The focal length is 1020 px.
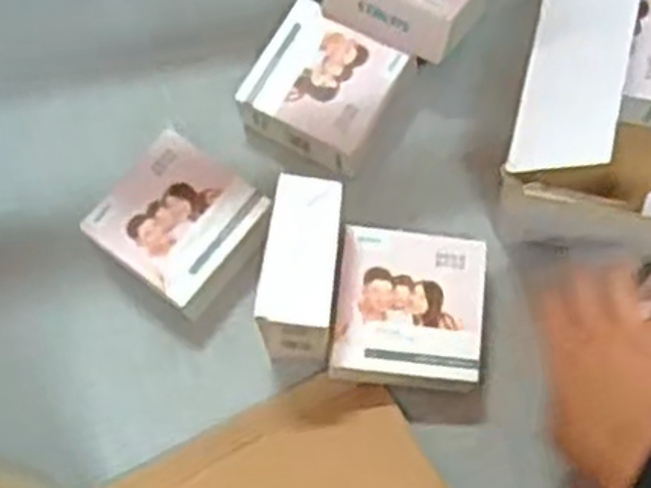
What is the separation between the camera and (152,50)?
77.4 centimetres

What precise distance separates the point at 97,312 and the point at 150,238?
68 millimetres

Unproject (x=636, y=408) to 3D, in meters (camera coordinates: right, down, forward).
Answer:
(0.162, 0.086, 0.522)

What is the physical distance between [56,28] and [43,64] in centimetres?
3.0

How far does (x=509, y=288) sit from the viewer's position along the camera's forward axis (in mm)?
691

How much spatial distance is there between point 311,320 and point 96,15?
31.9cm

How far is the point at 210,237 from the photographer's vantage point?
2.259 feet

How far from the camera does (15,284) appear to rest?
0.716 m

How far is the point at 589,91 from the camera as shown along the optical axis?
61.9 cm

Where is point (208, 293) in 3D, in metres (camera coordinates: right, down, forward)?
(-0.079, 0.034, 0.700)

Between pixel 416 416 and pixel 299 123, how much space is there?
0.216 m

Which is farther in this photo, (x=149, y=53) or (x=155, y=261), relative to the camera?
(x=149, y=53)

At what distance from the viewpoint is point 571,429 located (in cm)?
53.8

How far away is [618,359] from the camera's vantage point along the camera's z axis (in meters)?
0.533

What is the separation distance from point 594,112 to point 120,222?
31.5cm

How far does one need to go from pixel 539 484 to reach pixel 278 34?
35.9 centimetres

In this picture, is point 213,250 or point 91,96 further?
point 91,96

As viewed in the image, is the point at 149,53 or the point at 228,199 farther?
the point at 149,53

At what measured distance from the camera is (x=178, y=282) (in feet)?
2.216

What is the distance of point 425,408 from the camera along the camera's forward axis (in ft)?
2.173

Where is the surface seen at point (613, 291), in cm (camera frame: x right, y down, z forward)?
(15.8, 2.6, 55.1)
